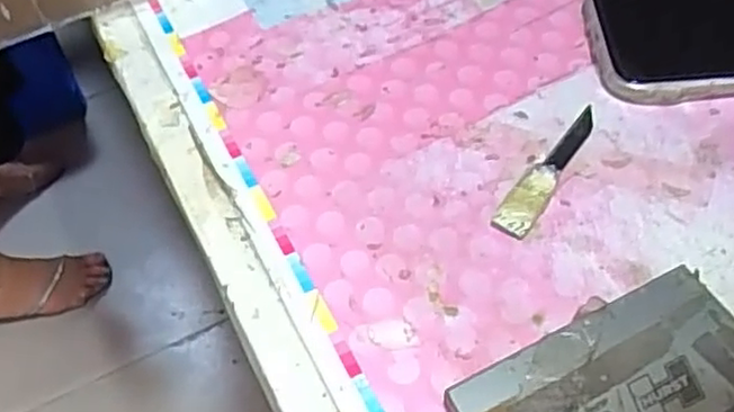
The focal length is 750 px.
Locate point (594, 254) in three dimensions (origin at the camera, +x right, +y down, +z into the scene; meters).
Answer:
(0.088, 0.019, 0.290)

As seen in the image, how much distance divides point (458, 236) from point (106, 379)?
3.090 ft

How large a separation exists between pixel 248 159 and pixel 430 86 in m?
0.093

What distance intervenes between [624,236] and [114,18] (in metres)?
0.286

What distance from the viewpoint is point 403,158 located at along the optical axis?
1.070 ft

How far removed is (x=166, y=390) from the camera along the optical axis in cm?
111.1

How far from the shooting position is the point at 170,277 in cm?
120.3

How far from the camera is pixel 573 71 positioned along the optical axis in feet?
1.174

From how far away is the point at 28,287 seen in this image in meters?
1.146

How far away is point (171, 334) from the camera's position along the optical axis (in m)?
1.129

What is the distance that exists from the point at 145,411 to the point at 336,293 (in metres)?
0.913

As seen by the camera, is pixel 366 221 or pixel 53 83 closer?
pixel 366 221

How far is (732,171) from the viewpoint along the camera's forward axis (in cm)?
31.1

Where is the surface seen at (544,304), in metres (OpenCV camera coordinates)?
(0.066, 0.037, 0.279)

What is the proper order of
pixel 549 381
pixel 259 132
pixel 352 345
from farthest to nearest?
pixel 259 132
pixel 352 345
pixel 549 381

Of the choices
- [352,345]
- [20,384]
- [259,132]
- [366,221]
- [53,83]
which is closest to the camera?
[352,345]

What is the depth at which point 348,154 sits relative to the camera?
331 mm

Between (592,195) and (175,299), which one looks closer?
(592,195)

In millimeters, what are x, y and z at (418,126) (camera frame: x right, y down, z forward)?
(23, -36, 337)

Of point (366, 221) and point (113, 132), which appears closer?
point (366, 221)

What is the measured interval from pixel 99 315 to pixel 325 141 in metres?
0.935

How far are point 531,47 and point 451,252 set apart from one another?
0.129m

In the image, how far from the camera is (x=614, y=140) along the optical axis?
32.8 cm
